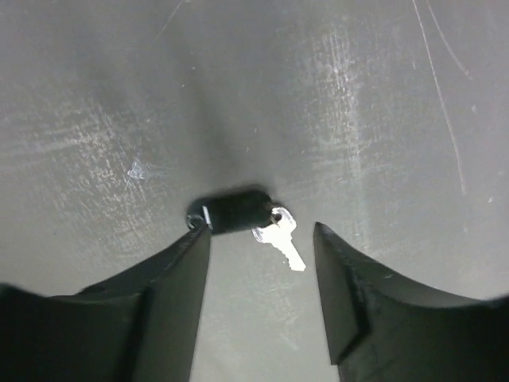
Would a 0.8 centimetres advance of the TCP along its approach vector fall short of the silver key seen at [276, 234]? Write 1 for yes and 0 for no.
1

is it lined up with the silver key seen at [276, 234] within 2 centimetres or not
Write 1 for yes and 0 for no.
0

